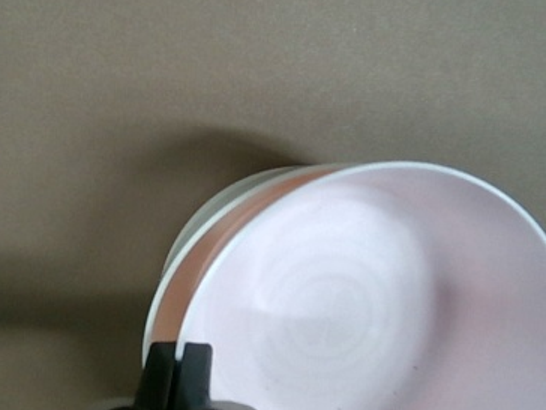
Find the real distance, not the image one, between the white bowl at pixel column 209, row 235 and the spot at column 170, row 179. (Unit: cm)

3.7 centimeters

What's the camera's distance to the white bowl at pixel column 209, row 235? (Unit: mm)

173 millimeters

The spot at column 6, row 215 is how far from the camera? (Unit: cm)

18.7 centimeters

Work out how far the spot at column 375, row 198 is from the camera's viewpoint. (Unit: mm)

196 millimeters

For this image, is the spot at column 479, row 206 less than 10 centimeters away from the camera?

No

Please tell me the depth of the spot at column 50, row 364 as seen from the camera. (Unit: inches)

8.1 inches

